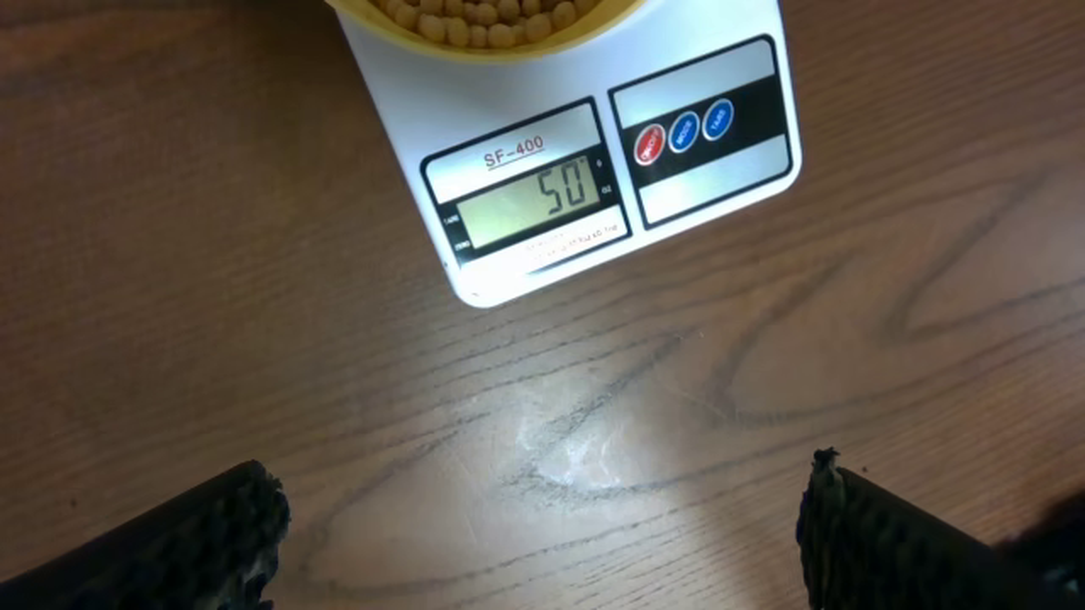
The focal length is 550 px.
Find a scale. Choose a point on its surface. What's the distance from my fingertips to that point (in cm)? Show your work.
Where the fingertips would meet: at (540, 500), depth ≈ 9.5 cm
Scale: at (582, 151), depth ≈ 20.5 cm
Ahead = object depth - fingertip depth = 20.5 - 9.5 = 11.0 cm
Right of the fingertips ≈ 1.4 cm
Down from the fingertips ≈ -9.1 cm
Straight-line distance = √(ahead² + right² + down²) = √(11.0² + 1.4² + (-9.1)²) = 14.3 cm
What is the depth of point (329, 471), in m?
0.236
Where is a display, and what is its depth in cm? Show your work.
Pixel: (545, 195)
Edges: (465, 226), (592, 178)
Apparent size = √((592 - 465)² + (226 - 178)²) = 136 px
Physical size ≈ 5.1 cm
Depth = focal length · physical size / apparent size = 550 · 5.1 / 136 = 20.6 cm
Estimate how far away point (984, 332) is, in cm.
27.7
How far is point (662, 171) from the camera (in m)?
0.213
